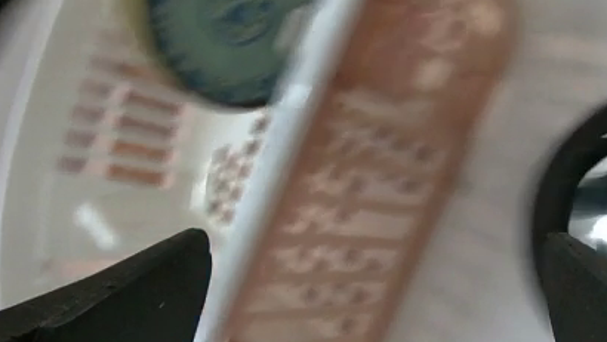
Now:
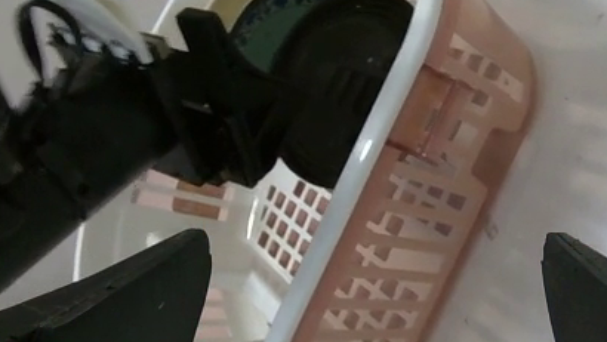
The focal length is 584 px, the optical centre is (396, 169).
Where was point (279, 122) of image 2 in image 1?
moved
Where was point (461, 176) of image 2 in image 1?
[428, 126]
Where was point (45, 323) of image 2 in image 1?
on the gripper
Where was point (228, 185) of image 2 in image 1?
[172, 149]
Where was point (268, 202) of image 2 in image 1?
[218, 165]
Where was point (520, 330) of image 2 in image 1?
[499, 300]
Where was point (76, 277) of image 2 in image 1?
out of view
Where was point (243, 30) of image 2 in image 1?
out of view
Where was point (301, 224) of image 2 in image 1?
hidden
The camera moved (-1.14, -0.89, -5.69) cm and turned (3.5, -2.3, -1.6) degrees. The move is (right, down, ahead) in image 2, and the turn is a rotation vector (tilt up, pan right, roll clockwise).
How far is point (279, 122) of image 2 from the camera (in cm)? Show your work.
Match in image 1: it moved, so can't triangulate
Estimated depth ≈ 34.8 cm
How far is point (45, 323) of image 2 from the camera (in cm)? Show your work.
Match in image 1: it moves with the camera, so can't triangulate
Estimated depth ≈ 8.5 cm
